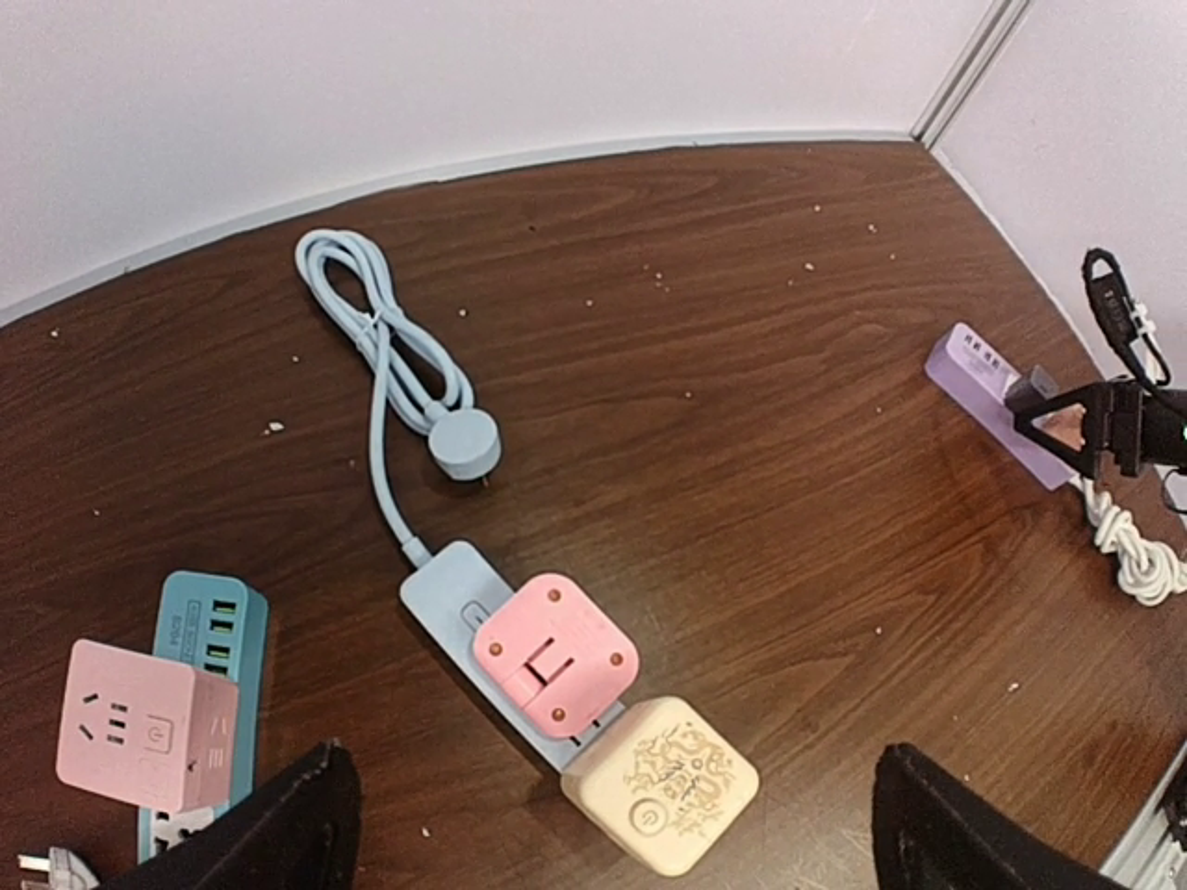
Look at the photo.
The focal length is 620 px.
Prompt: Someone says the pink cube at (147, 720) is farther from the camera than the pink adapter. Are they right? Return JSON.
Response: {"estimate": "no"}

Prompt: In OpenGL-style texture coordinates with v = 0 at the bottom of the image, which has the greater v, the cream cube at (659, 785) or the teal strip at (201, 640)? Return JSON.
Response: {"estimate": "the teal strip"}

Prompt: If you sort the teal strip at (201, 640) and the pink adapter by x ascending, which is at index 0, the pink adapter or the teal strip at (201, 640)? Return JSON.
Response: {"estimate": "the teal strip"}

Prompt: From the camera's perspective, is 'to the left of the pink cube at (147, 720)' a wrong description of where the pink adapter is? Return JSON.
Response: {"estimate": "yes"}

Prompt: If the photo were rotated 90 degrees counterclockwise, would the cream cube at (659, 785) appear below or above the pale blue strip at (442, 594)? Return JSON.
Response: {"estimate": "above"}

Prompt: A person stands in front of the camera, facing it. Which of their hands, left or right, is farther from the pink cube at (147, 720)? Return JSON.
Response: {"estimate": "left"}

